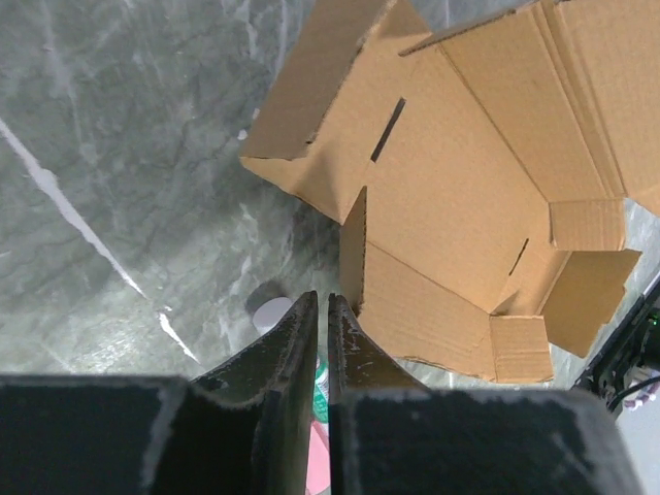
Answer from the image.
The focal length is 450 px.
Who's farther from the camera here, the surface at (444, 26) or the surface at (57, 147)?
the surface at (444, 26)
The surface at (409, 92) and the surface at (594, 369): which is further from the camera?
the surface at (594, 369)
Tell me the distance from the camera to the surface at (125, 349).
approx. 7.0 in
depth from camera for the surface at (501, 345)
approx. 11.5 in
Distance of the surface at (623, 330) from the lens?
approx. 18.1 in
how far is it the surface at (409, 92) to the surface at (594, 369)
approx. 15.5 in
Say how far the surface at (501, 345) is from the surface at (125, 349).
approx. 9.0 in
